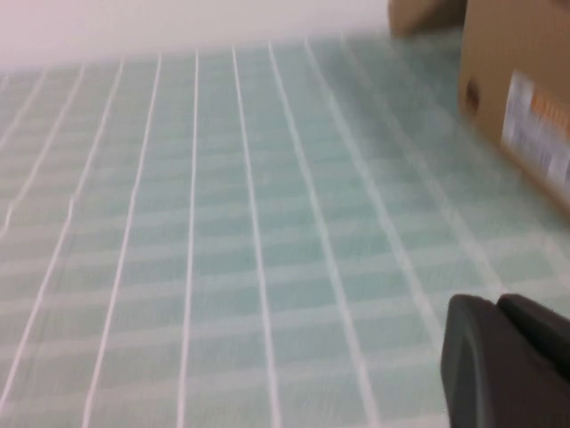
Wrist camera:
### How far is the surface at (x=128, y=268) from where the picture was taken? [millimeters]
367 mm

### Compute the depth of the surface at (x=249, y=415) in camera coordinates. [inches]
10.6 in

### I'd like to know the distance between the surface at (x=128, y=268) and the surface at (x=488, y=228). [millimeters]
249 mm

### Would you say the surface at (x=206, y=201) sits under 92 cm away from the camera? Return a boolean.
true

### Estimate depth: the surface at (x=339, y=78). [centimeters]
60.4 cm

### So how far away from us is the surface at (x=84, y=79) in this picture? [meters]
0.656 m

